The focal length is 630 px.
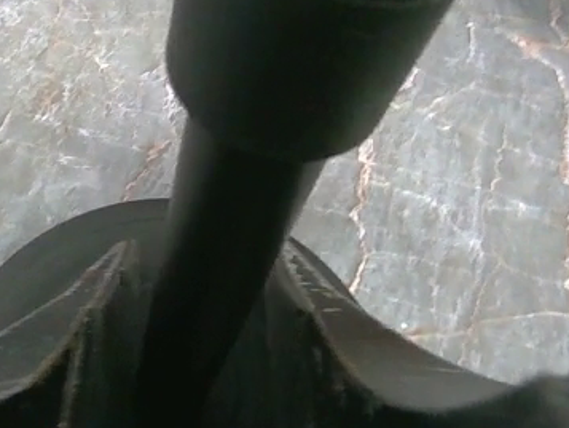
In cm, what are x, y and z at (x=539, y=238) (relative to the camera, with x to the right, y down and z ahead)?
(8.0, 0.7, 20.7)

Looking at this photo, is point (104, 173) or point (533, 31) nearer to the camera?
point (104, 173)

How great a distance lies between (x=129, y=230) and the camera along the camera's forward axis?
166 mm

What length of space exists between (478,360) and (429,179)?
60 mm

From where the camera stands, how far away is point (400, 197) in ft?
0.68

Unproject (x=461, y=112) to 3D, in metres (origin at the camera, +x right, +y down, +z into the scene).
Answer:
(0.063, -0.037, 0.232)

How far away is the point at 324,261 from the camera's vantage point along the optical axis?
188 mm

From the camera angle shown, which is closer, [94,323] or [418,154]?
[94,323]

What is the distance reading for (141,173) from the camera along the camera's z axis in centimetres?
19.2

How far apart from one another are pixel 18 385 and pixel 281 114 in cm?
4.1

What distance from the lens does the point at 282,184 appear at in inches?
2.97

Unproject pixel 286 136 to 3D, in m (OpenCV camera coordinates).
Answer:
(0.000, -0.008, 0.066)

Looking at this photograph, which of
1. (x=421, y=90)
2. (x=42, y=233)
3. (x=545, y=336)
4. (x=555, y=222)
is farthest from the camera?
(x=421, y=90)

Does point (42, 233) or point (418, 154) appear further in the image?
point (418, 154)

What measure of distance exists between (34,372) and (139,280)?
0.244ft

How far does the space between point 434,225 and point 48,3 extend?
0.526 ft

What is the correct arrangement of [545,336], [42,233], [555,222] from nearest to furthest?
[42,233]
[545,336]
[555,222]

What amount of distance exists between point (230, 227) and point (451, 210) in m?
0.14

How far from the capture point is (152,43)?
0.22 metres

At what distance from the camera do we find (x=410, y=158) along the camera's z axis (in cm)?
21.6

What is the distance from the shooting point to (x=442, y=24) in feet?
0.85

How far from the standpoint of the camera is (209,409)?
0.14 m

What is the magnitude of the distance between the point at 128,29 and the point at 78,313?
15.5 centimetres
